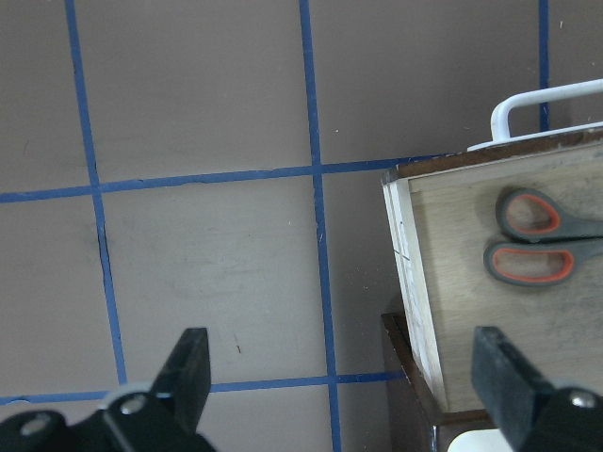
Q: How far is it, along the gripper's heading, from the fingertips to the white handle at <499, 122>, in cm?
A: Roughly 17.6cm.
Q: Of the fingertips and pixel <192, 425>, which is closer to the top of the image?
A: The fingertips are closer to the top edge than pixel <192, 425>.
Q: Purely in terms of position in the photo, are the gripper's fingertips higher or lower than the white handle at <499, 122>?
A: In the photo, the gripper's fingertips appear lower than the white handle at <499, 122>.
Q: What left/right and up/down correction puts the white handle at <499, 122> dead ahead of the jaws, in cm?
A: Correction is 12.0cm right and 7.7cm up.
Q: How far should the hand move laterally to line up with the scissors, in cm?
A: Best guess: 18.4cm right.
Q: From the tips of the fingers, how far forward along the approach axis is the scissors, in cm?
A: The scissors is 19.7cm ahead.
